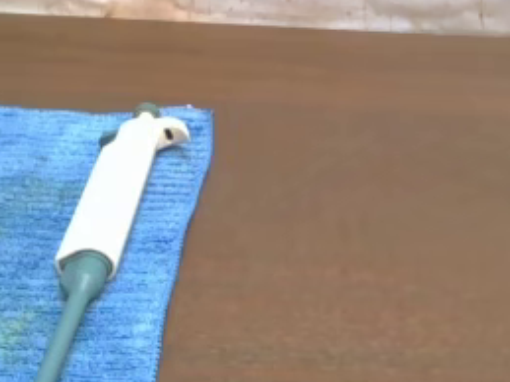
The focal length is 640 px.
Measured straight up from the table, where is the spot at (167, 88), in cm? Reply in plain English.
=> The spot at (167, 88) is 0.0 centimetres above the table.
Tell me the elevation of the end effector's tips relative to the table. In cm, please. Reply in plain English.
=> The tool tip's height over the table is 16.8 centimetres.
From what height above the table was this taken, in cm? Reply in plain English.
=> The camera is 24.8 centimetres above the table.
